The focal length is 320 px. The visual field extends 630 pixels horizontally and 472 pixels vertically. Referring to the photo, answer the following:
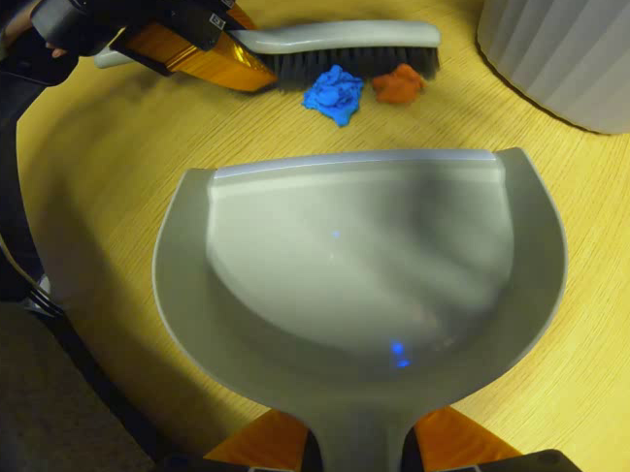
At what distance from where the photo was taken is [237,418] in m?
0.19

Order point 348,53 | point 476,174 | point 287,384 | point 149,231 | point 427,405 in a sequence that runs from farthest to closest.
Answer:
point 149,231 > point 348,53 > point 476,174 > point 287,384 > point 427,405

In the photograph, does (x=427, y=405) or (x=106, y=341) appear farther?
(x=106, y=341)

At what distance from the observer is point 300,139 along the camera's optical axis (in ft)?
0.76

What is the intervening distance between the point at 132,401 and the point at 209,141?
0.28 m

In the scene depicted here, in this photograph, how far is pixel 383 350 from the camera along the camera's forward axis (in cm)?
15.3

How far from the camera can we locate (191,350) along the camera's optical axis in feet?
0.42

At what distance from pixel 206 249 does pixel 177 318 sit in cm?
6.1

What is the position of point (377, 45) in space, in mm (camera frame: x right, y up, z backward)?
(39, 163, -186)

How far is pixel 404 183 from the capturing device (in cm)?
18.0

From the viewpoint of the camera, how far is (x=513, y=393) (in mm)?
156

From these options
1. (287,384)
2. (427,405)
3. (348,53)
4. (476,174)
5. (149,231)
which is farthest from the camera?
(149,231)

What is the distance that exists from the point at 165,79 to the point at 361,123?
247 mm

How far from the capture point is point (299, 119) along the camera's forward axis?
237 mm

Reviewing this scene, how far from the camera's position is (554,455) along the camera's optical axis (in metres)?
0.05

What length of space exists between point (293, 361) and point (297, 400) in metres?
0.04

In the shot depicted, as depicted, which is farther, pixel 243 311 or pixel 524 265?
pixel 243 311

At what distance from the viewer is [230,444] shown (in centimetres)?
8.7

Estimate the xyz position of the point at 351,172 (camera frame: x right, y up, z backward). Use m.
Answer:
(0.022, 0.044, -0.184)

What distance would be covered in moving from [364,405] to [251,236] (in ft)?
0.42

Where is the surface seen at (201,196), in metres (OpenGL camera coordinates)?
(-0.076, 0.031, -0.196)

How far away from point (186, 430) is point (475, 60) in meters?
0.46

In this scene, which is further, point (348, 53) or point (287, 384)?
point (348, 53)
